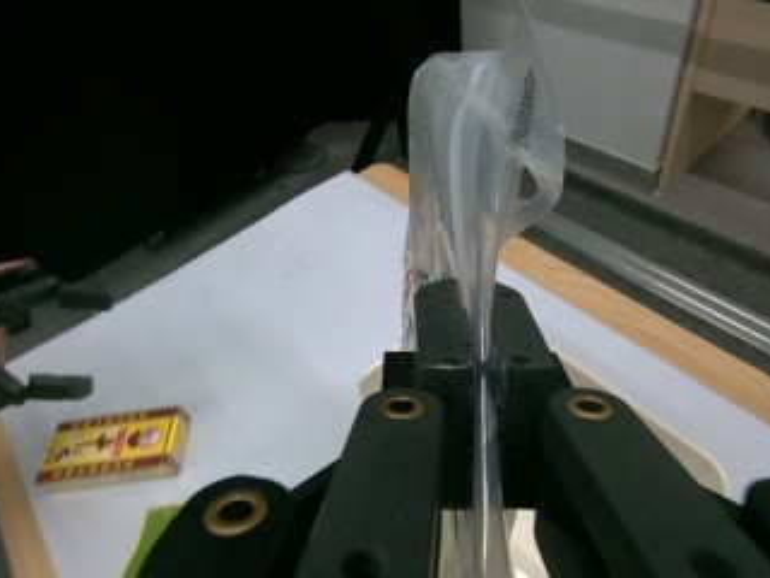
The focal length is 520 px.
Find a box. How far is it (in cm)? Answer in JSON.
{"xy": [114, 444], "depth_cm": 46.8}
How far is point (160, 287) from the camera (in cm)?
63.9
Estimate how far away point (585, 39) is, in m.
1.424
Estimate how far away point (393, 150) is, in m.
1.854
